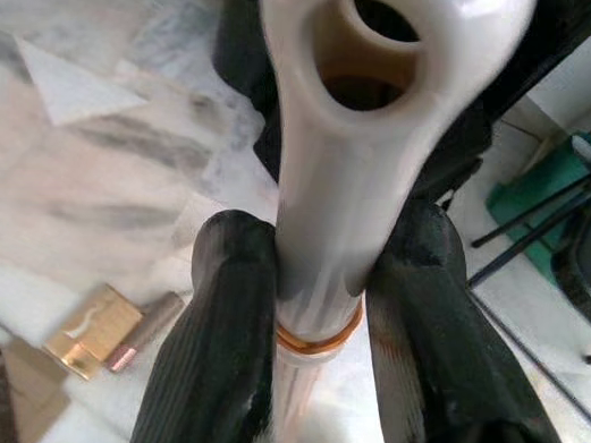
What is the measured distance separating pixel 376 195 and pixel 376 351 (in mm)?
32

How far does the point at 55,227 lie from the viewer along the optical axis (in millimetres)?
816

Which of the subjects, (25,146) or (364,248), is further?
(25,146)

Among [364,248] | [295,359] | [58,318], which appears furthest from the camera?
[58,318]

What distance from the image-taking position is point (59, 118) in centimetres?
92.1

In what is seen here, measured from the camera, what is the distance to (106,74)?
1.024 metres

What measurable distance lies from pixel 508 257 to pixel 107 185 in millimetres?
785

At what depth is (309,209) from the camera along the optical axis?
0.245 feet

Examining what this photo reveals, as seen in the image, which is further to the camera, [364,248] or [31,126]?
[31,126]

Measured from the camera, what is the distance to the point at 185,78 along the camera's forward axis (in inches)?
43.80

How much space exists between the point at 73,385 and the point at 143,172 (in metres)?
0.423

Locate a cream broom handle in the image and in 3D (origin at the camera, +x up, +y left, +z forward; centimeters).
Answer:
(342, 189), at (0.5, -0.7, 6.9)

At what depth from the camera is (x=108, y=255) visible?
826mm

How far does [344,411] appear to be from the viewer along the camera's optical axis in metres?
0.843

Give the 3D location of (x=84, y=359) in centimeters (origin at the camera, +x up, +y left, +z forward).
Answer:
(-21.5, 32.7, 71.1)

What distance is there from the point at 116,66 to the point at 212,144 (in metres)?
0.288

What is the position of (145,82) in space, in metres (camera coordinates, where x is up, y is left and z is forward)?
(0.322, 0.346, 1.056)

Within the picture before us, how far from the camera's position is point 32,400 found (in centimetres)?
66.6
